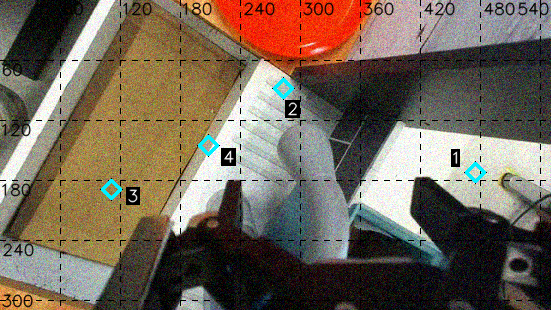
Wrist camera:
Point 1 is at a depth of 120.7cm.
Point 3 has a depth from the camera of 40.2cm.
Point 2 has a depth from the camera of 35.0cm.
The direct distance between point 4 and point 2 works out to 10.8cm.
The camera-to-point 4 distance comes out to 36.2cm.
